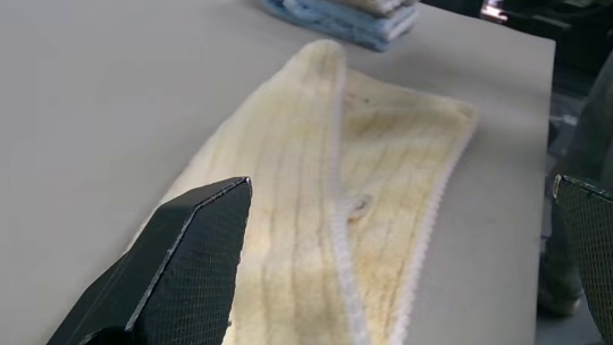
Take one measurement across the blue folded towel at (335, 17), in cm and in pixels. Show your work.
True span ≈ 16.8 cm
Edge pixels: (264, 6), (407, 30)
Apparent span = √((407 − 264)² + (30 − 6)²) = 145 px
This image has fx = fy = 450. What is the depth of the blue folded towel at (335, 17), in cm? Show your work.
Depth = focal length × true span / apparent span = 450 × 16.8 / 145 = 52.1 cm
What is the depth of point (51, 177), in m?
0.234
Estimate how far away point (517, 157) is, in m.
0.347
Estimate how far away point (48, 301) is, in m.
0.176
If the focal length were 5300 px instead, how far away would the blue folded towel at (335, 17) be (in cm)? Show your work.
Depth = focal length × true span / apparent span = 5300 × 16.8 / 145 = 614.1 cm
